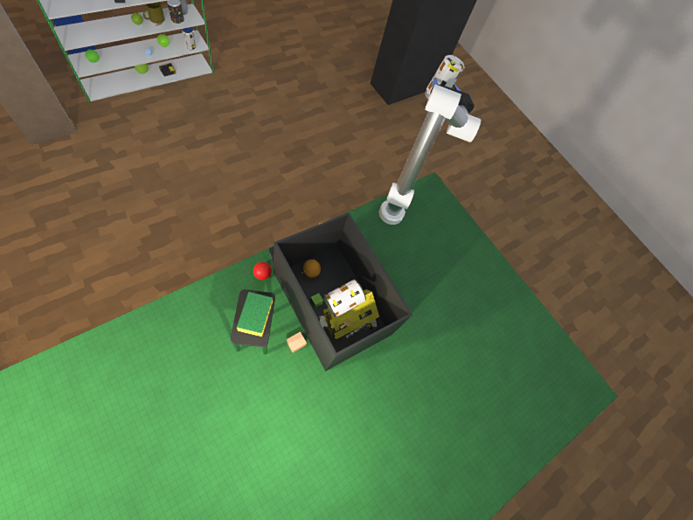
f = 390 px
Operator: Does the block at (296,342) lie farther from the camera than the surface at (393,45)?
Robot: No.
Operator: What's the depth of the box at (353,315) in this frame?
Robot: 1.24m.
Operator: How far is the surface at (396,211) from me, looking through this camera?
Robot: 1.49m.
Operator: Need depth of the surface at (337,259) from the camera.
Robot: 1.43m.
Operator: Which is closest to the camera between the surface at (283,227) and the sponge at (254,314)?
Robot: The sponge at (254,314).
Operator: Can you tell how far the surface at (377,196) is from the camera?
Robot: 2.50m.
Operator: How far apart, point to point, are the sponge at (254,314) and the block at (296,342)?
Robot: 0.20m.
